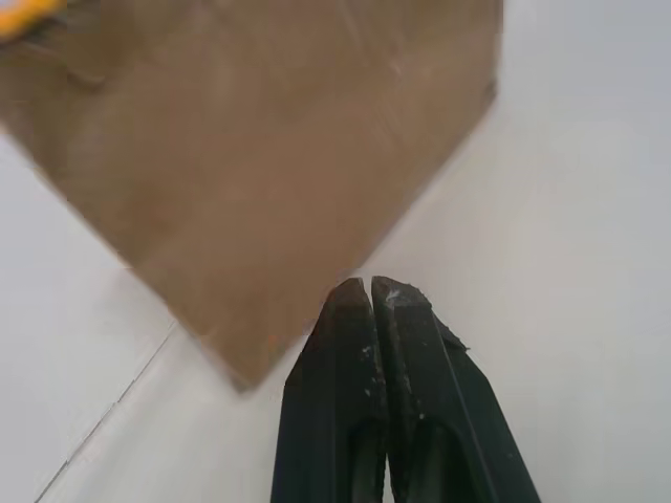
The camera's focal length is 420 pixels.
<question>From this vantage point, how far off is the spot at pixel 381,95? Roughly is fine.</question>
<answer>approx. 16 cm</answer>
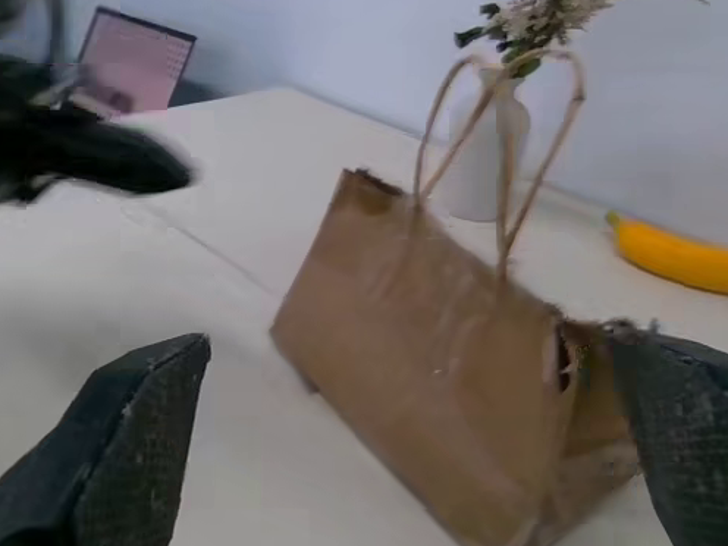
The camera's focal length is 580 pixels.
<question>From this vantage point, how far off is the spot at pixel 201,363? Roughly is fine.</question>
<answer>approx. 10 cm</answer>
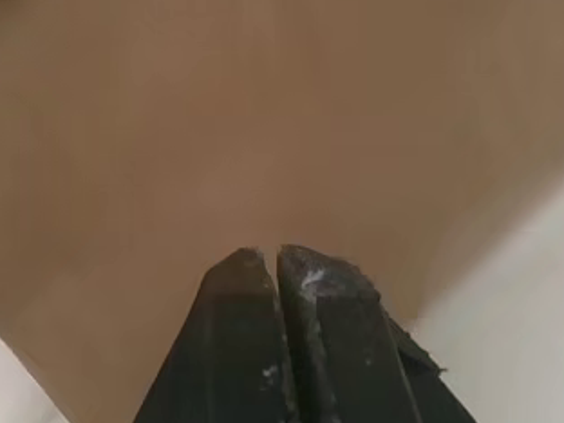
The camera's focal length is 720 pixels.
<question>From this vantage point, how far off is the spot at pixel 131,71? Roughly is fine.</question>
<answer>approx. 10 cm</answer>
